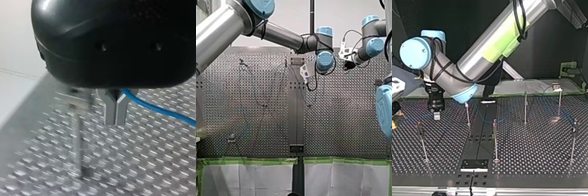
Tell me which of the spot at pixel (x=139, y=110) and the blurred post at (x=78, y=138) sits nearer to the lens. Answer in a sentence. -> Checking the spot at pixel (x=139, y=110) against the blurred post at (x=78, y=138), the one with less depth is the blurred post at (x=78, y=138).
Looking at this photo, what's the depth of the spot at pixel (x=151, y=181)? Answer in centimetres. No need to be exact. Answer in a sentence. -> From the lens, the spot at pixel (x=151, y=181) is about 30 centimetres away.
Estimate the distance that separates the blurred post at (x=78, y=138) and the spot at pixel (x=162, y=144). Answer in centimetres. No need to be exact. Answer in a sentence. -> The segment joining the blurred post at (x=78, y=138) and the spot at pixel (x=162, y=144) has a length of 14 centimetres.
